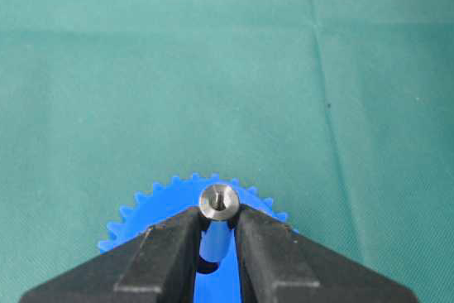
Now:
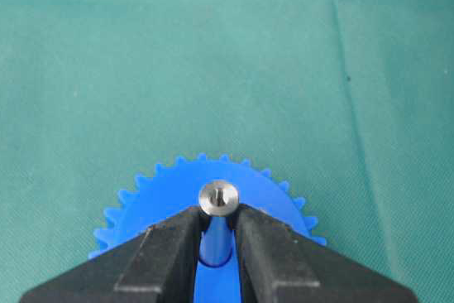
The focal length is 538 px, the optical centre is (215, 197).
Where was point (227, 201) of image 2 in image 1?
moved
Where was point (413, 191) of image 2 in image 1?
[387, 207]
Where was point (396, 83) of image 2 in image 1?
[372, 109]
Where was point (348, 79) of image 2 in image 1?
[328, 105]
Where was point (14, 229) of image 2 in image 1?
[25, 242]
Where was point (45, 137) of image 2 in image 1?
[52, 159]
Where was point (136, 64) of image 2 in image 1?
[135, 93]
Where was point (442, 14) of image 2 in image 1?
[414, 46]
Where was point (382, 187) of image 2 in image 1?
[359, 203]
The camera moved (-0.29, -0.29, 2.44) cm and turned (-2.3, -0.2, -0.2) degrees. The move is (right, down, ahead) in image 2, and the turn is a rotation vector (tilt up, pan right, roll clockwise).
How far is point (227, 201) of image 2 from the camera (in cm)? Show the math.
Same point in image 1: it moved, so can't triangulate
Estimated depth ≈ 15.6 cm
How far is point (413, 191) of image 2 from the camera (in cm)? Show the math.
Same point in image 1: (387, 207)
Lens distortion: small
Corrected for the turn = (387, 207) rotated by (2.3, 0.2, 0.2) degrees = (389, 186)
Parallax in x = 389 − 413 = -24 px
Pixels from centre = 389 − 215 = 174 px
Depth = (focal length × move right − pixels from centre × move ahead) / parallax = (538 × (-0.29) − 174 × 2.44) / (-24) = (-156.02 − 424.56) / (-24) = -580.58 / (-24) = 24.2 cm
